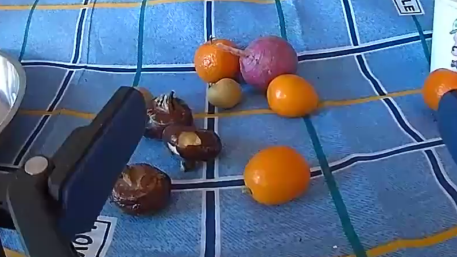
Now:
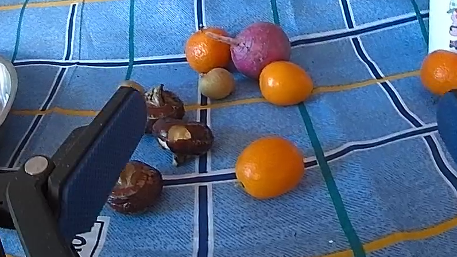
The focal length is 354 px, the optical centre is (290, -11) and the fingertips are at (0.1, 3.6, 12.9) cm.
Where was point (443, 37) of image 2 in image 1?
[445, 57]
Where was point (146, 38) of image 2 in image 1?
[155, 46]
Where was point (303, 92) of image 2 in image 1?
[310, 105]
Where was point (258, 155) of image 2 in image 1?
[265, 163]
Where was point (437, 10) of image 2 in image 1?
[440, 31]
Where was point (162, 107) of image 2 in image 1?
[172, 114]
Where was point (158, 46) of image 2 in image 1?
[167, 55]
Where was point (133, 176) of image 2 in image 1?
[143, 179]
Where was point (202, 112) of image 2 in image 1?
[210, 120]
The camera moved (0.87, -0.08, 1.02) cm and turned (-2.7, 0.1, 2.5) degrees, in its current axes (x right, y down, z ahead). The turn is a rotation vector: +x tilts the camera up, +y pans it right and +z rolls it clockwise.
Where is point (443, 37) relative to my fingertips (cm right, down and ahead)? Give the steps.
Match in image 1: (445, 57)
Lens distortion: too large to triangulate
Depth ≈ 29.4 cm
Right of the camera ≈ 13.7 cm
Down from the camera ≈ 4.3 cm
Offset = (right, down, depth) - fingertips = (13.7, 4.3, 29.4) - (0.1, 3.6, 12.9) = (13.6, 0.7, 16.5) cm
Between the fingers? no
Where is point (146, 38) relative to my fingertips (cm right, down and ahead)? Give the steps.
Match in image 1: (155, 46)
Lens distortion: too large to triangulate
Depth ≈ 34.7 cm
Right of the camera ≈ -15.1 cm
Down from the camera ≈ 5.2 cm
Offset = (right, down, depth) - fingertips = (-15.1, 5.2, 34.7) - (0.1, 3.6, 12.9) = (-15.2, 1.6, 21.8) cm
Between the fingers? no
